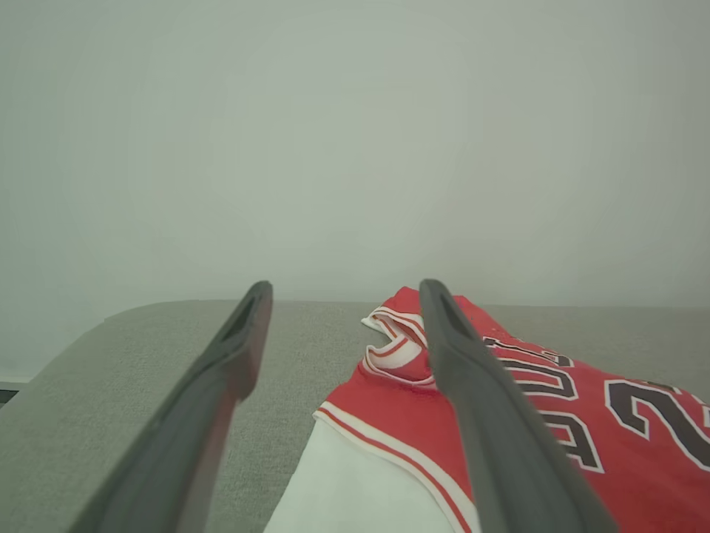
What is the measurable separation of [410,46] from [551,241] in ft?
1.213

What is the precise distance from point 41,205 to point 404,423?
63.1 centimetres

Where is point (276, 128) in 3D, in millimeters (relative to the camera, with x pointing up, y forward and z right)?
(197, 515, -113)

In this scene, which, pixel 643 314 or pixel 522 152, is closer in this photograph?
pixel 643 314

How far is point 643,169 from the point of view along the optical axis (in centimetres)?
56.3

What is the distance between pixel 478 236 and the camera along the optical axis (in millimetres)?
587

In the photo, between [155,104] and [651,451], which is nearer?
[651,451]

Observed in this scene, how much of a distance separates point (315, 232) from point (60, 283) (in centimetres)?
44.5

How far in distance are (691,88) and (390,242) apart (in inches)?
19.35

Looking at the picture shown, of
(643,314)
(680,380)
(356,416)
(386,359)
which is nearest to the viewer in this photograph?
(356,416)

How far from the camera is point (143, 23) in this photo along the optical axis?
46.3 centimetres

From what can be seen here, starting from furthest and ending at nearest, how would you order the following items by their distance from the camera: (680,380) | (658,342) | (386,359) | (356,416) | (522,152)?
1. (522,152)
2. (658,342)
3. (680,380)
4. (386,359)
5. (356,416)

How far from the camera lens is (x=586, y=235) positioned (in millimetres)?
596

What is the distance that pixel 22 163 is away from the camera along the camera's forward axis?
1.672 ft

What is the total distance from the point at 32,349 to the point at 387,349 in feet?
2.328

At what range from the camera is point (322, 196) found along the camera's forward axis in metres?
0.551

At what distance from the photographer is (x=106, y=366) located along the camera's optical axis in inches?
13.03

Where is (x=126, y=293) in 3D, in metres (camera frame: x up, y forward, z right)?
(-0.045, 0.589, -0.389)

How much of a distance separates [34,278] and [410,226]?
2.085ft

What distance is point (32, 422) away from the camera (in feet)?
0.877

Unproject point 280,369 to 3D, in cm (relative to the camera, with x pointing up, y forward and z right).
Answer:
(-9.3, 32.0, -6.8)

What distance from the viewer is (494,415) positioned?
0.072 m

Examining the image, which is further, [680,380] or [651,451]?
[680,380]
